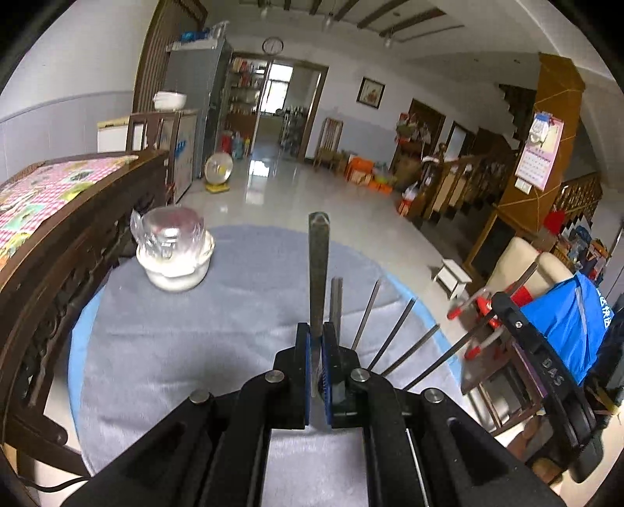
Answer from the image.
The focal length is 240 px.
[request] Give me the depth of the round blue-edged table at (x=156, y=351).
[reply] 0.35 m
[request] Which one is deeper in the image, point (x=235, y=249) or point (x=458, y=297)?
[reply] Point (x=458, y=297)
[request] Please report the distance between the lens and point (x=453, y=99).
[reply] 3.47 m
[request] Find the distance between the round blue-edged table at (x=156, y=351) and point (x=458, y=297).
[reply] 2.18 m
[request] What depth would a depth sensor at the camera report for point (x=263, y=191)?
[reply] 2.70 m
